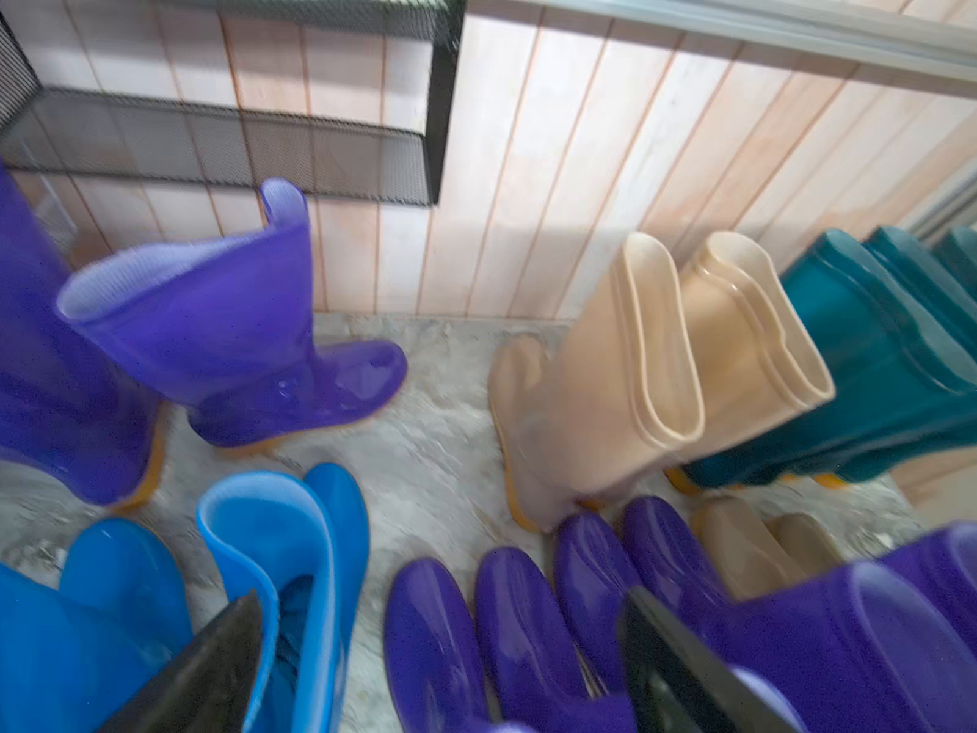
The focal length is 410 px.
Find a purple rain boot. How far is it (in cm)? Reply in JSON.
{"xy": [525, 642], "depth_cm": 34.4}
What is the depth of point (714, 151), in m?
0.481
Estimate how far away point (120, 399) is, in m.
0.378
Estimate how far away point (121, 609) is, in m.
0.320
